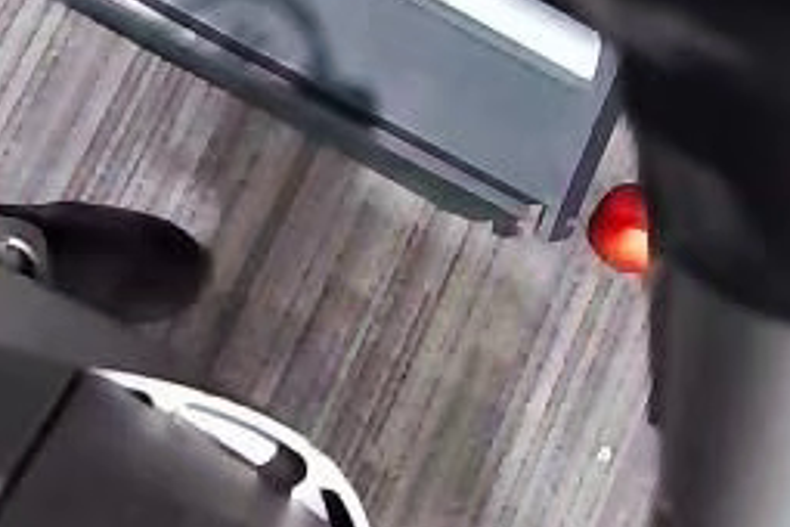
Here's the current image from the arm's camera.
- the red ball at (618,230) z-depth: 602 mm.
